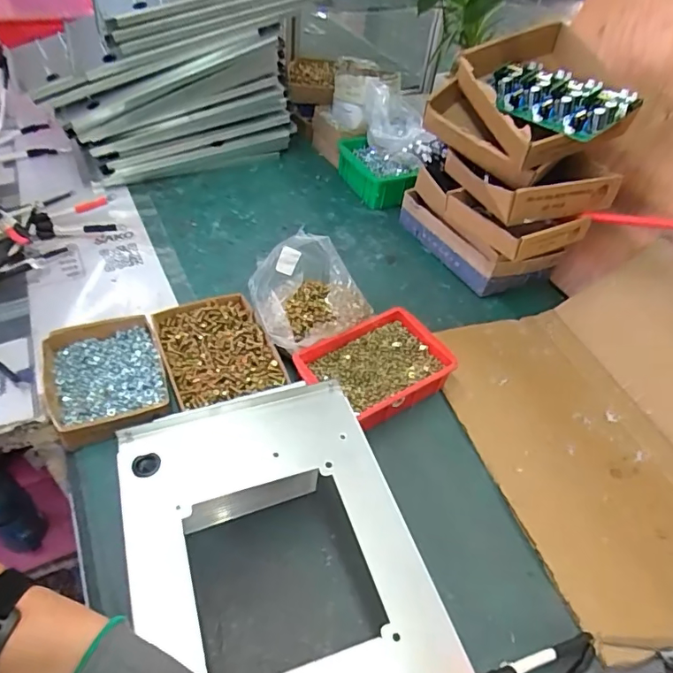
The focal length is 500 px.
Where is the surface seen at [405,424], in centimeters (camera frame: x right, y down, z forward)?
(9.3, 12.0, 69.3)

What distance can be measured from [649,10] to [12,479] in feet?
4.353

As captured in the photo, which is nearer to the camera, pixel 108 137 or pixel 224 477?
pixel 224 477

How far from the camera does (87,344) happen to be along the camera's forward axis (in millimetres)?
704

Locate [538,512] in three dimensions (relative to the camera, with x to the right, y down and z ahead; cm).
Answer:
(24.4, 21.4, 62.2)

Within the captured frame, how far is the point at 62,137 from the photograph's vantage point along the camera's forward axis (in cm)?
104.8

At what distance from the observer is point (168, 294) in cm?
82.9

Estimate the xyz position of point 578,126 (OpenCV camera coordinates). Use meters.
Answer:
(0.328, -0.285, 0.701)

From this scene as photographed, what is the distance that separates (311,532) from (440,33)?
3.628ft

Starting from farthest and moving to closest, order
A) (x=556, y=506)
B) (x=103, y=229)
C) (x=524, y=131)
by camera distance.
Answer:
(x=103, y=229) → (x=524, y=131) → (x=556, y=506)

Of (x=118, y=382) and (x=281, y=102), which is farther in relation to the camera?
(x=281, y=102)

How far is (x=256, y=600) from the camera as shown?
0.539 metres

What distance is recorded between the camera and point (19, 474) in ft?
3.012

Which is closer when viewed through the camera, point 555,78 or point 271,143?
point 555,78

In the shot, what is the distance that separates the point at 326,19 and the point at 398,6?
30.7cm

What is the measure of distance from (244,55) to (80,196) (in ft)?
1.412

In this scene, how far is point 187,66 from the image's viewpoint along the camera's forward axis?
924 millimetres

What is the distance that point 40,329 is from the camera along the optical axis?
73.1cm

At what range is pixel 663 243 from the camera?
32.18 inches

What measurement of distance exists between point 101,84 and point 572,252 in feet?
2.957

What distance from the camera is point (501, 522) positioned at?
617mm

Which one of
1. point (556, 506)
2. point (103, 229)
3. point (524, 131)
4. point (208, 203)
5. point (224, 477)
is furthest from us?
point (208, 203)

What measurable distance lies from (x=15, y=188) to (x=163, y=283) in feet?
1.458
